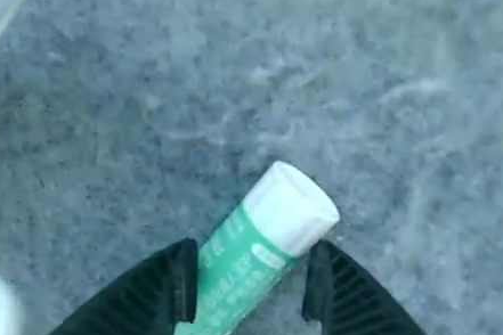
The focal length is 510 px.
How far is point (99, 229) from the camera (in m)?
0.144
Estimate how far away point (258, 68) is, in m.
0.125
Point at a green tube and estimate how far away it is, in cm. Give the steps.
Pixel: (244, 268)
Edge pixels: (198, 257), (253, 308)
Span in pixels = sqrt((253 - 198)^2 + (308 - 257)^2) = 75 px
Physical span: about 1.8 cm
Depth = focal length * physical span / span in pixels = 510 * 1.8 / 75 = 12.2 cm
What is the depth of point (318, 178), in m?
0.126
